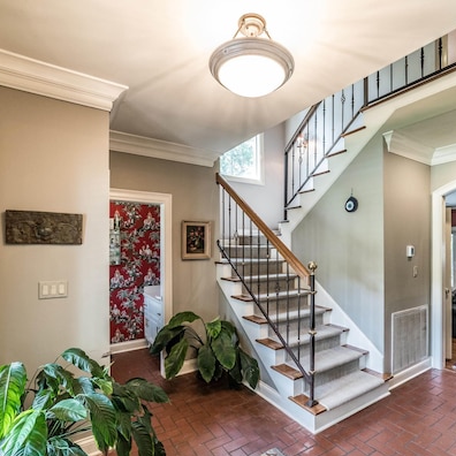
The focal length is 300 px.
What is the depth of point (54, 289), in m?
2.018
